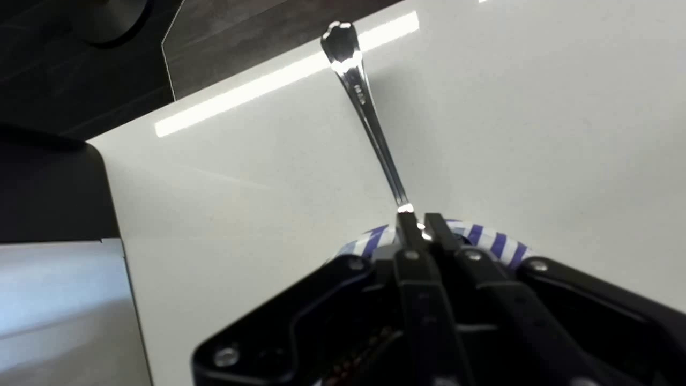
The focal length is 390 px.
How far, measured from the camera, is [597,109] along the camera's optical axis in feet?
0.678

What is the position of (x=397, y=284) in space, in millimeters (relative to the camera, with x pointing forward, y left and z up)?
(107, -14, -24)

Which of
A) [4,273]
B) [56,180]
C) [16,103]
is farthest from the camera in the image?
[16,103]

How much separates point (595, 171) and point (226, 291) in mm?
224

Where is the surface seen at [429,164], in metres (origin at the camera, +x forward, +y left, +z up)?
(0.226, -0.048, 0.018)

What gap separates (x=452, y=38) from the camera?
229 millimetres

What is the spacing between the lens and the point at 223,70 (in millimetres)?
1318

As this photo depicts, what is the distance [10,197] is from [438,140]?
0.778 ft

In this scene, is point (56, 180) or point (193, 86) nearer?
point (56, 180)

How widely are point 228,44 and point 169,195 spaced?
3.927 feet

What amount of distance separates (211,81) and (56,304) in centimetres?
123.2

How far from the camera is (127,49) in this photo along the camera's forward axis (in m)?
1.432

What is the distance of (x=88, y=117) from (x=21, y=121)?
33.7 centimetres

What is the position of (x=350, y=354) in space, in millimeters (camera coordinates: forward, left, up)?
(117, -1, -48)

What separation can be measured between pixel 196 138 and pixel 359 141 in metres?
0.114

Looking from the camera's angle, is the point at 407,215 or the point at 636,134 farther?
the point at 636,134

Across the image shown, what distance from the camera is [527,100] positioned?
216mm

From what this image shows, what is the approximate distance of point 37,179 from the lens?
233 millimetres

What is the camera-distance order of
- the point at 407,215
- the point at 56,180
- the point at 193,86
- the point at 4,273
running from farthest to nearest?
the point at 193,86, the point at 56,180, the point at 4,273, the point at 407,215

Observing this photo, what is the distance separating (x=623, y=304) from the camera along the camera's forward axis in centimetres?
10.2

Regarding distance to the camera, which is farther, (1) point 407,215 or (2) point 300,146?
(2) point 300,146

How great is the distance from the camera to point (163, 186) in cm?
27.0

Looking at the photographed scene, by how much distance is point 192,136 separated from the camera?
268 mm
